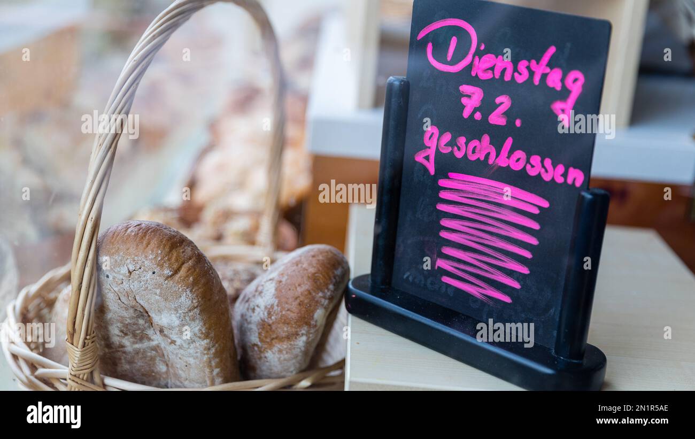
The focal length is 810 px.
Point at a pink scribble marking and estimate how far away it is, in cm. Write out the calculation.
Location: (485, 232)
Edges: (484, 300), (486, 179)
Apparent span = √((486 - 484)² + (300 - 179)²) = 121 px
Physical span ≈ 8.6 cm
Distance from the camera = focal length × physical span / apparent span = 810 × 8.6 / 121 = 57.6 cm
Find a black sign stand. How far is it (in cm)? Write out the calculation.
Location: (462, 326)
Edges: (376, 209), (601, 379)
Apparent span = √((601 - 376)² + (379 - 209)²) = 282 px
Physical span ≈ 20.1 cm
Distance from the camera = focal length × physical span / apparent span = 810 × 20.1 / 282 = 57.7 cm
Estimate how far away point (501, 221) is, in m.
0.567
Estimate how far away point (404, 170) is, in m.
0.616
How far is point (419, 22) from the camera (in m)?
0.588
